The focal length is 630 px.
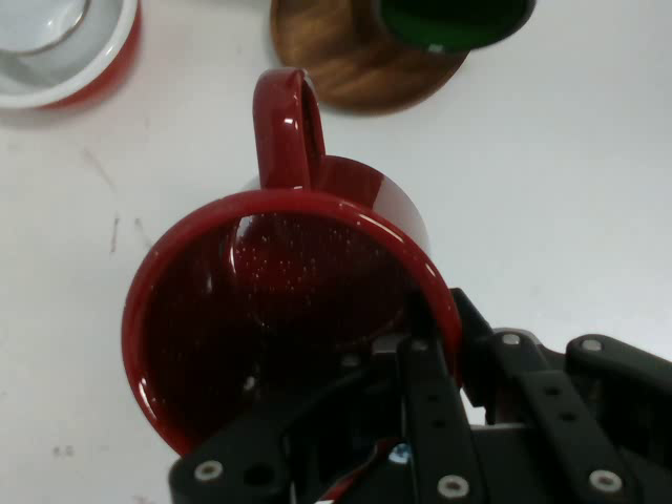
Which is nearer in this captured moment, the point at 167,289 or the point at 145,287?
the point at 145,287

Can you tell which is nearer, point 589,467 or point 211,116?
point 589,467

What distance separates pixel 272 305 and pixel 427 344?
0.338 ft

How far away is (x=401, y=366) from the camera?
0.464ft

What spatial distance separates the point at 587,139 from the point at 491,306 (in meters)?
0.129

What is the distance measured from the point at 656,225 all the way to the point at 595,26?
143 mm

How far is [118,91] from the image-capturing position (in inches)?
18.58

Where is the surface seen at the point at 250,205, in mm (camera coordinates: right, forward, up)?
(-22, 159, 12)

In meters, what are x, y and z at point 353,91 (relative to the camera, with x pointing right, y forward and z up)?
(0.011, 0.423, 0.106)

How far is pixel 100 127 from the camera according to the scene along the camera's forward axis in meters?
0.471

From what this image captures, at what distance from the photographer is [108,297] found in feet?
1.488

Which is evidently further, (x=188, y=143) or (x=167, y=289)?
(x=188, y=143)

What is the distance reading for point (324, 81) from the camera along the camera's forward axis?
42.5cm

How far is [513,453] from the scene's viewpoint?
110 millimetres

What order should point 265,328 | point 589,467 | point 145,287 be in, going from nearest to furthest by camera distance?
point 589,467, point 145,287, point 265,328

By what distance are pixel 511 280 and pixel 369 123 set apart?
5.70 inches

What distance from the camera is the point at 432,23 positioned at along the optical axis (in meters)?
0.359

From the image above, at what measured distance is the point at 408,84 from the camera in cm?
42.1

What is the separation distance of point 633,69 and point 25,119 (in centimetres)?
43.5

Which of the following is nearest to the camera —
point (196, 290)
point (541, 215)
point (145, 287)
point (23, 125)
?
point (145, 287)

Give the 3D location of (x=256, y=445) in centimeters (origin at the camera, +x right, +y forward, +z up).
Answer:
(-1.4, 11.5, -3.5)

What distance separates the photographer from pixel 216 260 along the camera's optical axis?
0.226 m
